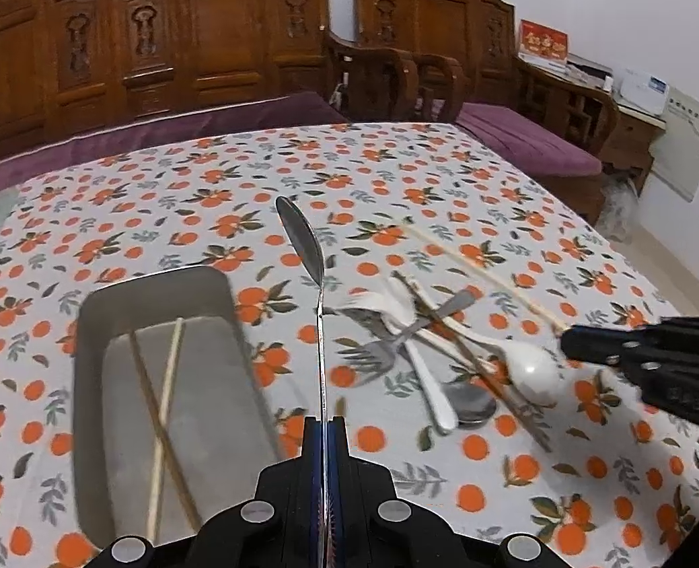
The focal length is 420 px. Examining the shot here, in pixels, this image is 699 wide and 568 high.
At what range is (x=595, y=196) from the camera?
1216 mm

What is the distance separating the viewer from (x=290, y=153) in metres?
0.627

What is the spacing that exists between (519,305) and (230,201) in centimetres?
36.0

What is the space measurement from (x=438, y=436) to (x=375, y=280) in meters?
0.173

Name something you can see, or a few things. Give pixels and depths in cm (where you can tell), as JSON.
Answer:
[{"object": "metal spoon", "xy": [302, 243]}, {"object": "metal tray", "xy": [93, 307], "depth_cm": 27.9}]

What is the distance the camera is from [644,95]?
1.347m

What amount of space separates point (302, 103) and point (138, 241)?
933 millimetres

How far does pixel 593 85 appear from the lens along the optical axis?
1.457 meters

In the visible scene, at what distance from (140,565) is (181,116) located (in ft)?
4.193

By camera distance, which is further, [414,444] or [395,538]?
[414,444]

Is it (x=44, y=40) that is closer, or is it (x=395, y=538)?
(x=395, y=538)

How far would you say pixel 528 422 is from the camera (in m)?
0.290

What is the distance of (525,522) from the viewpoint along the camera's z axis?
0.742 ft

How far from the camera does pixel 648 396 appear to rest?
149 millimetres

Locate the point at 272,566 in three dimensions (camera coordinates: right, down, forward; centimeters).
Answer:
(-1.4, 5.2, 6.3)

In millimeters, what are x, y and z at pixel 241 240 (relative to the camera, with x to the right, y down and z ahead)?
(-116, -48, 436)

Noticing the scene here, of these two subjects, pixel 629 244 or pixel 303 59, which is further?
pixel 629 244

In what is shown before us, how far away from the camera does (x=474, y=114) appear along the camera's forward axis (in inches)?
50.07
